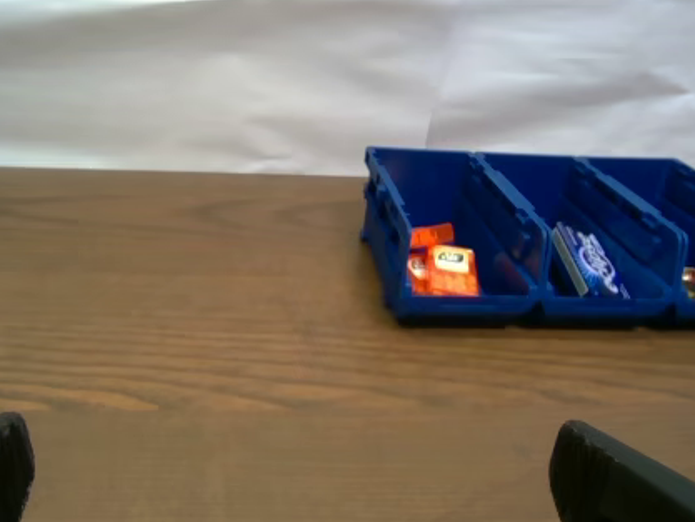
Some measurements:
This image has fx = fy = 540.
Input: For this image, determine the depth of the white backdrop at [92, 67].
Output: approx. 52.0 centimeters
Input: dist point [10, 267] to the white backdrop at [92, 67]?
Output: approx. 23.3 centimeters
Input: Estimate the distance that separates point [600, 396] and point [259, 35].
Output: approx. 43.2 centimeters
Input: How far away does point [619, 354] sit from the point where this was shot?
Output: approx. 41.5 centimeters
Input: which is deeper point [10, 267] or point [67, 402]
Output: point [10, 267]
Input: Would point [600, 396] be more than 70 centimeters from the camera in this shot?
Output: no
